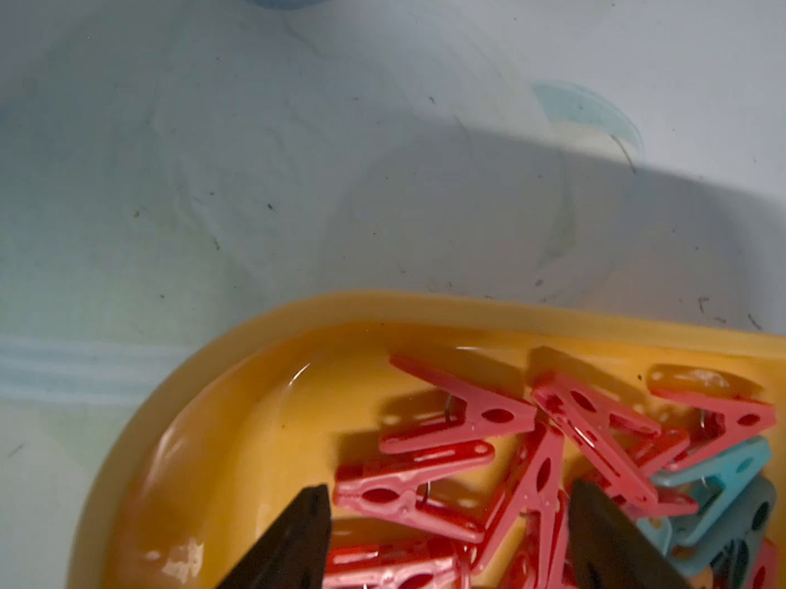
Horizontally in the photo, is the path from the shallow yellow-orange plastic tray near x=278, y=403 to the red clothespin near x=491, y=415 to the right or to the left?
Right.
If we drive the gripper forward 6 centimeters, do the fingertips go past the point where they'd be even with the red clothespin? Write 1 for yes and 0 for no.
1
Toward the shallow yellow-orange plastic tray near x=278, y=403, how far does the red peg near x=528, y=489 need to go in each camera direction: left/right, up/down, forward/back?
8 centimeters to the left; 3 centimeters up; 1 centimeter back.
